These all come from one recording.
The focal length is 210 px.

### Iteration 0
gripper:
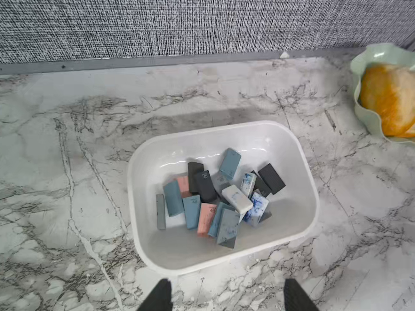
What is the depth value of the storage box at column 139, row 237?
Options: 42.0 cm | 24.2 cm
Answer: 24.2 cm

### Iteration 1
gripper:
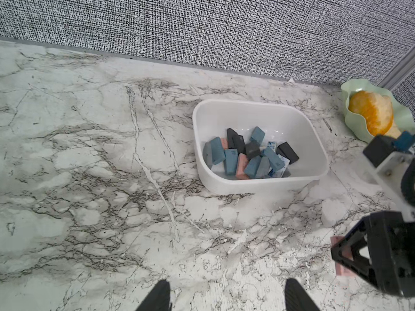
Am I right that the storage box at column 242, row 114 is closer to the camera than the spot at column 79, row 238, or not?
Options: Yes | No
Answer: No
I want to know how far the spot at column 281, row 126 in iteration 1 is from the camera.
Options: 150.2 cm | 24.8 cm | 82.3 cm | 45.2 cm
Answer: 45.2 cm

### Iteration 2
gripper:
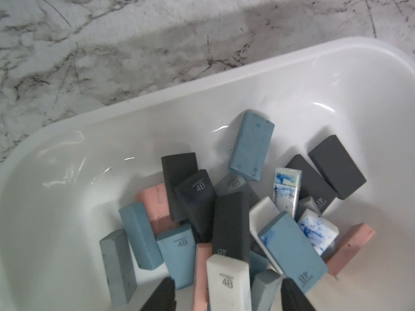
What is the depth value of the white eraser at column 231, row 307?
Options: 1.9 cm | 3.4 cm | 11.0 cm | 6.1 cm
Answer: 11.0 cm
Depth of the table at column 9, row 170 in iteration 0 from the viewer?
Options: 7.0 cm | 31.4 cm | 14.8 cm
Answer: 31.4 cm
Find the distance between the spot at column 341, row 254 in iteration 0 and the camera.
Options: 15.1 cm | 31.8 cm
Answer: 31.8 cm
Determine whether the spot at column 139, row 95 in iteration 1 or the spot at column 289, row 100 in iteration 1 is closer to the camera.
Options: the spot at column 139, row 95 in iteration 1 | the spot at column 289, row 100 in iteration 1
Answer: the spot at column 139, row 95 in iteration 1
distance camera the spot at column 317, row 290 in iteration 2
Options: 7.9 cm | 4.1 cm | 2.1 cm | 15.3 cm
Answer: 15.3 cm
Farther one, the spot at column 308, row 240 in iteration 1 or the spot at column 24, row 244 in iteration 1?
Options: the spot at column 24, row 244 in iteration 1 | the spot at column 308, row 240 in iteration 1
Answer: the spot at column 308, row 240 in iteration 1
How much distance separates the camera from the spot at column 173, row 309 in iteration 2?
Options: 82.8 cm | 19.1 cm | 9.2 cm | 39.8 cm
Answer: 9.2 cm
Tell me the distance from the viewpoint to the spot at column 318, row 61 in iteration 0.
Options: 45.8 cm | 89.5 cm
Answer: 45.8 cm
